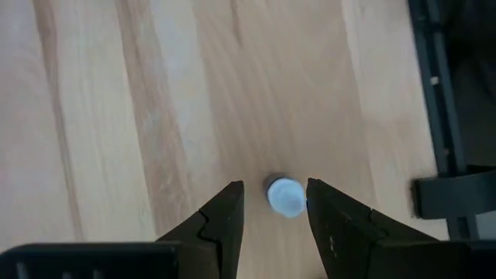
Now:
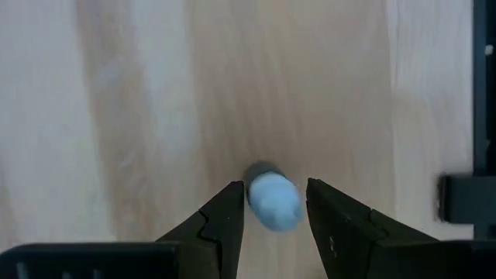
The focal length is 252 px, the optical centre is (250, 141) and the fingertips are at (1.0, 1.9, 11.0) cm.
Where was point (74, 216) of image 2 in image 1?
[128, 228]
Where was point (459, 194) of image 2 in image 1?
[427, 195]
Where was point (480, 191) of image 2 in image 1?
[446, 190]
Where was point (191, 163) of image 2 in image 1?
[214, 179]
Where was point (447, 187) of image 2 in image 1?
[417, 189]
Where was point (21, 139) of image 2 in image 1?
[89, 172]
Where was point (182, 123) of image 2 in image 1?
[206, 149]
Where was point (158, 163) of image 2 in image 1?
[190, 181]
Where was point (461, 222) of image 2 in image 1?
[434, 217]
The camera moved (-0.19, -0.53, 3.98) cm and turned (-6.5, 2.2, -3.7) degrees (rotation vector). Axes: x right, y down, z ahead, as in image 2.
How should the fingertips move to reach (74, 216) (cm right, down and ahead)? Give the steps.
Match in image 1: (128, 228)
Lens distortion: small
Corrected for the turn = (128, 228) rotated by (6.5, -2.2, 3.7) degrees = (115, 190)
Disparity in x = 115 - 74 = 41 px
Pixels from centre = 115 - 250 = -135 px
Depth = (focal length * move right - pixels from centre * move ahead) / disparity = (252 * (-0.19) - (-135) * 3.98) / 41 = (-47.88 - (-537.3)) / 41 = 489.42 / 41 = 11.9 cm
Right of the camera = (x - centre x) * depth / focal length = (74 - 250) * 11.9 / 252 = -8.3 cm
Down from the camera = (y - centre y) * depth / focal length = (216 - 141) * 11.9 / 252 = 3.5 cm
From the fingertips = (right, down, depth) - fingertips = (-8.3, 3.5, 11.9) - (1.0, 1.9, 11.0) = (-9.3, 1.6, 0.9) cm
Between the fingers? no
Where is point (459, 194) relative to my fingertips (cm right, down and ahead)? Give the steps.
Match in image 1: (427, 195)
Lens distortion: small
Corrected for the turn = (427, 195) rotated by (6.5, -2.2, 3.7) degrees = (407, 175)
Disparity in x = 407 - 459 = -52 px
Pixels from centre = 407 - 250 = 157 px
Depth = (focal length * move right - pixels from centre * move ahead) / disparity = (252 * (-0.19) - 157 * 3.98) / (-52) = (-47.88 - 624.86) / (-52) = -672.74 / (-52) = 12.9 cm
Right of the camera: about 10.9 cm
Down from the camera: about 2.8 cm
From the fingertips = (right, down, depth) - fingertips = (10.9, 2.8, 12.9) - (1.0, 1.9, 11.0) = (9.9, 0.9, 1.9) cm
Between the fingers? no
